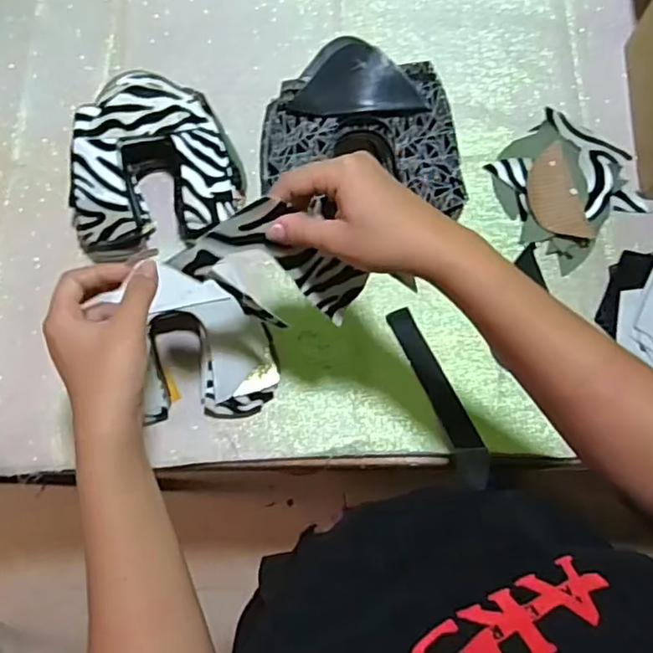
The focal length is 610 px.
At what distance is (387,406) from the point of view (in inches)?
23.23

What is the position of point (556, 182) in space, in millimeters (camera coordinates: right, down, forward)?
(239, -149, 633)

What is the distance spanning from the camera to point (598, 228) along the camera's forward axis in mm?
626

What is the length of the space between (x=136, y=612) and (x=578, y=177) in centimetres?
56.3

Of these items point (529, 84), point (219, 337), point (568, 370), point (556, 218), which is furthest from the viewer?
point (529, 84)

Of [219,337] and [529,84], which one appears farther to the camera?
[529,84]

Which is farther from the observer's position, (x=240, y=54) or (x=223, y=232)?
(x=240, y=54)

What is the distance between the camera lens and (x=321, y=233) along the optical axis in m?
0.375

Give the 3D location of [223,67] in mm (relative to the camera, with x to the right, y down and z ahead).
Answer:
(-119, -301, 707)

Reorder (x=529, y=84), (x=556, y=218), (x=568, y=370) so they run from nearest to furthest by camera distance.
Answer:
(x=568, y=370) < (x=556, y=218) < (x=529, y=84)

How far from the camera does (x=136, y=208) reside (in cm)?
62.2

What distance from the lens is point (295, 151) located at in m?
0.589

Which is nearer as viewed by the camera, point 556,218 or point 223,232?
point 223,232

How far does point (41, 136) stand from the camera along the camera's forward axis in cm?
67.7

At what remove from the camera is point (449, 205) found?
0.609 m

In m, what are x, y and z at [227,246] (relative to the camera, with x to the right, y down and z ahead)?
(-0.064, -0.052, 0.395)

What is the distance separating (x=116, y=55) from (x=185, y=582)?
598 millimetres

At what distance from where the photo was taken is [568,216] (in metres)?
0.623

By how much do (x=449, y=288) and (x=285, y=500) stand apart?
0.321 metres

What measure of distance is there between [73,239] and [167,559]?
405 mm

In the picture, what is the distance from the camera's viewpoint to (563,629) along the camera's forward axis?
0.207 meters

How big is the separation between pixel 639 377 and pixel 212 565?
0.423 metres

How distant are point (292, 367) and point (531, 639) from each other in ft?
1.373
